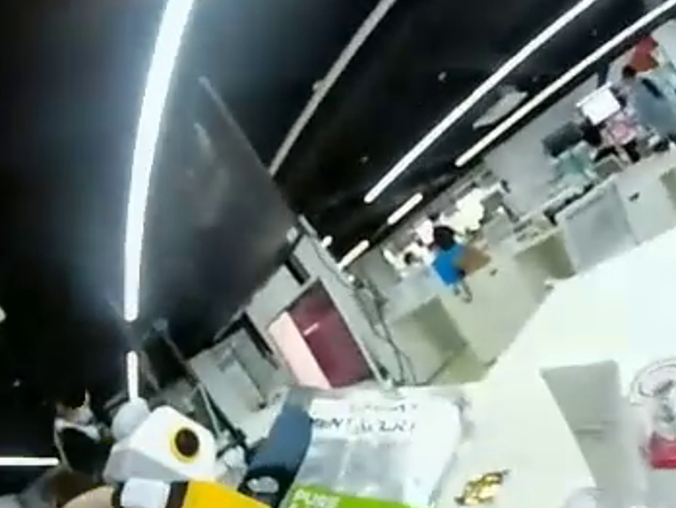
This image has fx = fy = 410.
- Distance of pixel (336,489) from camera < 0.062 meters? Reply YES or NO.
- NO
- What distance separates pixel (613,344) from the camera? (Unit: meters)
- Around 0.55 meters
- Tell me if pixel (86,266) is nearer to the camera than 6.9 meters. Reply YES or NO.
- YES
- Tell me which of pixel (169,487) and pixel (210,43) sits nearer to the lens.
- Pixel (169,487)
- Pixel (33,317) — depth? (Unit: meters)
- Around 2.98 meters
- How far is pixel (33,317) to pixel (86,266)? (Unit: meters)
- Around 0.76 meters
